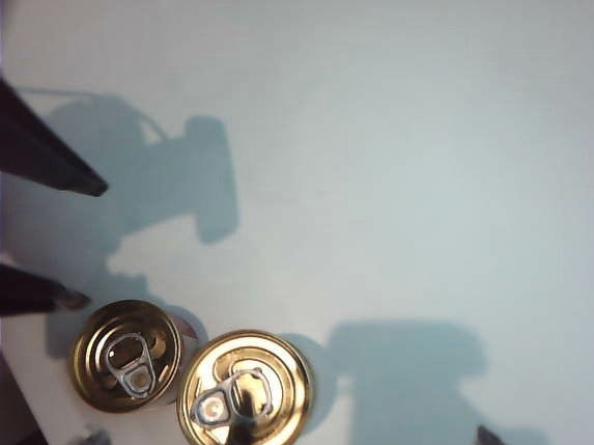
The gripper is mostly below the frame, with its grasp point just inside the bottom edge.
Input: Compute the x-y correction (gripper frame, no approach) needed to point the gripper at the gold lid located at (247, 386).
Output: 0.029 m to the left, 0.067 m down
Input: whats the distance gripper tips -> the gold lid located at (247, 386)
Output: roughly 0.102 m
